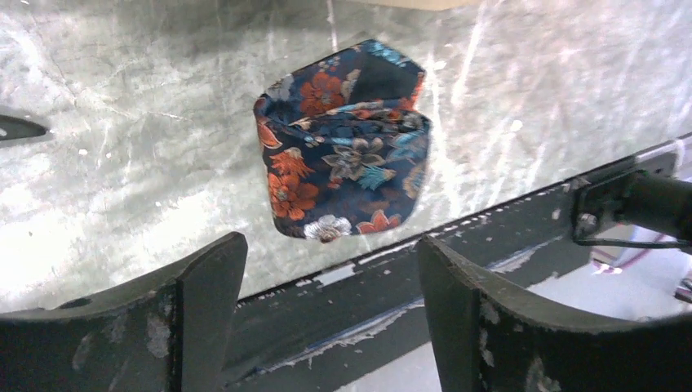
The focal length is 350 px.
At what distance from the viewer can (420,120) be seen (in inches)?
7.93

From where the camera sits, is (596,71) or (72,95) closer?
(72,95)

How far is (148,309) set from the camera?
7.5cm

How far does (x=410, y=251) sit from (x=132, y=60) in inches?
9.35

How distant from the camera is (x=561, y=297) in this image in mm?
443

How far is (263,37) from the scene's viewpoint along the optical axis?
0.202 m

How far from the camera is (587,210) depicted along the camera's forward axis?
39.6 cm

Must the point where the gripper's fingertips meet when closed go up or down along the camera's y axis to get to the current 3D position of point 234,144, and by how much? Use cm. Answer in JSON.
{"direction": "up", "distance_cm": 5.0}

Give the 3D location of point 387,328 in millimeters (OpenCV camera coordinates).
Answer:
(37, 116, 312)

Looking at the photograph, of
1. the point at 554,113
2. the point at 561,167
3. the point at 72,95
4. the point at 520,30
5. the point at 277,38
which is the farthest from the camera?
the point at 561,167

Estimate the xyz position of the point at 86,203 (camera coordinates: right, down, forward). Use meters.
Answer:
(-0.139, 0.003, 0.187)

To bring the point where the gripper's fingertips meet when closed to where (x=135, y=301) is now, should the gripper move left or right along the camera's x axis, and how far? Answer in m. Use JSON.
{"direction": "left", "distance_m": 0.039}

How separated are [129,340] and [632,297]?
69.9 cm

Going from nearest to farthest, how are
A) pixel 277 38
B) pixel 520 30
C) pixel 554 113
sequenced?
pixel 277 38
pixel 520 30
pixel 554 113

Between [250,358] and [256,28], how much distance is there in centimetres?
22.4

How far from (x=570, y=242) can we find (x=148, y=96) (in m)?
0.445

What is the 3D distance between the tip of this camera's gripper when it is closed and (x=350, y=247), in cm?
12.8

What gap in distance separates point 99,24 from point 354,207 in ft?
0.513

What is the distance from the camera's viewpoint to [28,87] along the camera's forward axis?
163 millimetres

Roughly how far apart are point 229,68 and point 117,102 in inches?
2.38

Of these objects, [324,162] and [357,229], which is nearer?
[324,162]

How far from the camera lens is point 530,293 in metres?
0.086

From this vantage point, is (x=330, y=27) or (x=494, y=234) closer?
(x=330, y=27)

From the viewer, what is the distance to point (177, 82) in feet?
0.623

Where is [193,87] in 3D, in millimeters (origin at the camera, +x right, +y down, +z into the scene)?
(-84, -61, 194)

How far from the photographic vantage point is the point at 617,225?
0.439 metres

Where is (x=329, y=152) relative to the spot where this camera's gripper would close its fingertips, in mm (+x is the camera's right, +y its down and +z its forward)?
(-2, -41, 29)
